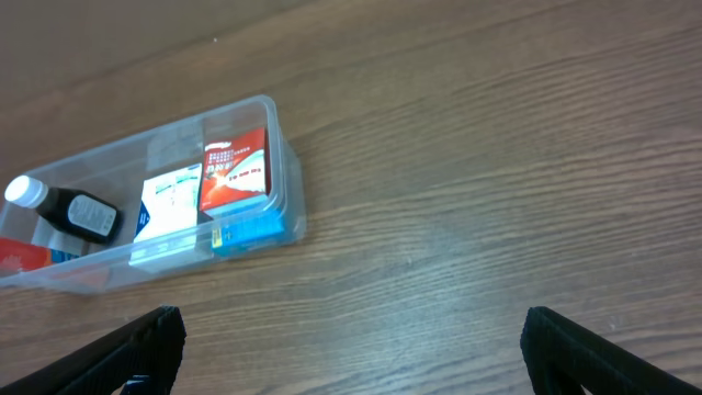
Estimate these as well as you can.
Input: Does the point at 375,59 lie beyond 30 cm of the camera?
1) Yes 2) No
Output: 1
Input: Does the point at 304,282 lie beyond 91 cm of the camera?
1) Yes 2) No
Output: 2
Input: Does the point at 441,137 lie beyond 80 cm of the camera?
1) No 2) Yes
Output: 1
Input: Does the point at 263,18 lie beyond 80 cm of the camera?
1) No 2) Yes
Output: 1
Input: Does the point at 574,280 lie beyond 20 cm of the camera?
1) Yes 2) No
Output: 1
